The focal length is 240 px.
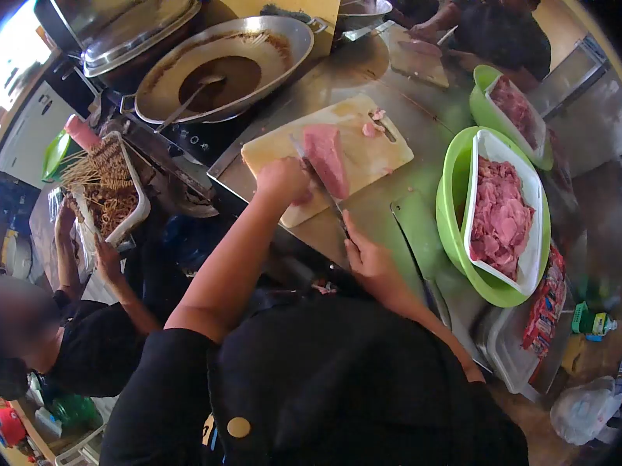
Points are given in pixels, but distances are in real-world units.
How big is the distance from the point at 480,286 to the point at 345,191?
0.29m

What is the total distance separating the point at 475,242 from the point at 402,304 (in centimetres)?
17.6

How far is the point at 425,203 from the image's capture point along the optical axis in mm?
467

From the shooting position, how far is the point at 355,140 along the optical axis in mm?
467

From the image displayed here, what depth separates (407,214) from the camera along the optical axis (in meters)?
0.46

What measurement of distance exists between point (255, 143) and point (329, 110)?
181 millimetres

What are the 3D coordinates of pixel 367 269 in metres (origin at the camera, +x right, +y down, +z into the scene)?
(0.086, 0.055, 0.356)

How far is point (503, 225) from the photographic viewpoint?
32.2cm

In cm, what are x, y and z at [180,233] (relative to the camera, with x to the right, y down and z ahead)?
(-53.9, -0.3, 88.4)

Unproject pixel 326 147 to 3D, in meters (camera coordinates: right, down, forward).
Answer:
(0.029, -0.156, 0.416)

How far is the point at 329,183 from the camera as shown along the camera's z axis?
415 millimetres

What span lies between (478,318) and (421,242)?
9.21 inches

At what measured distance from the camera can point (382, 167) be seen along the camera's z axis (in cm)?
45.8

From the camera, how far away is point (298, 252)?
524mm

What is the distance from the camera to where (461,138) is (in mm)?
370

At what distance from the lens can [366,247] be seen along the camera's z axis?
36.7cm
